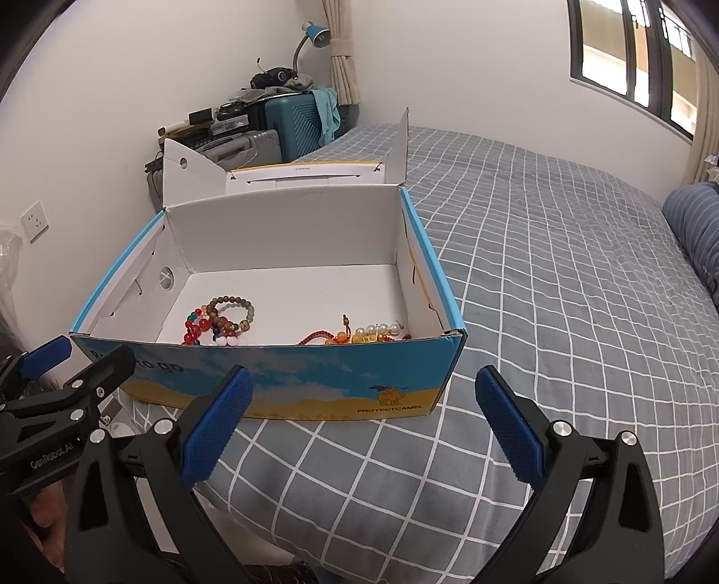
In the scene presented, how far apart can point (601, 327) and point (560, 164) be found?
0.89 metres

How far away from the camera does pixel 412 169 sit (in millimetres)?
780

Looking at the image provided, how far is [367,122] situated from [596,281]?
121.4 cm

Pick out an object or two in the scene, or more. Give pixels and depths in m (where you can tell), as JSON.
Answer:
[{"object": "window", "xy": [629, 54]}, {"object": "bed", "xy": [539, 269], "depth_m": 0.388}, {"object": "striped blue pillow", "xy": [696, 224]}]

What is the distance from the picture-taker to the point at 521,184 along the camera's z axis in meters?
0.72

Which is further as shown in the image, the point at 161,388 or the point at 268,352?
the point at 161,388

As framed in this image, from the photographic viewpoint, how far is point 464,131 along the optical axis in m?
1.00

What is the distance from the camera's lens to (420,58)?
0.86 metres

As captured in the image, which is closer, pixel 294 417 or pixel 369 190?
pixel 294 417

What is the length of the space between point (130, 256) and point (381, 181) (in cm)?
46.7

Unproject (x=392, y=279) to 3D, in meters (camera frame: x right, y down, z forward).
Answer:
(0.034, -0.017, 0.365)

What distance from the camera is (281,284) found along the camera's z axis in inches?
14.12

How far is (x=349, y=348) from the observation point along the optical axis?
0.490 ft

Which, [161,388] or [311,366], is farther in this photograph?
[161,388]

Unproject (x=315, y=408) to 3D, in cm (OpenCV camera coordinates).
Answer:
(-4.0, 9.1, 20.3)

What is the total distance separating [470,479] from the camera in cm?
17.4

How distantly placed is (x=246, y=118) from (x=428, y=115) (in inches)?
30.16

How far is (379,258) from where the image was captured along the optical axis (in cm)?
38.3
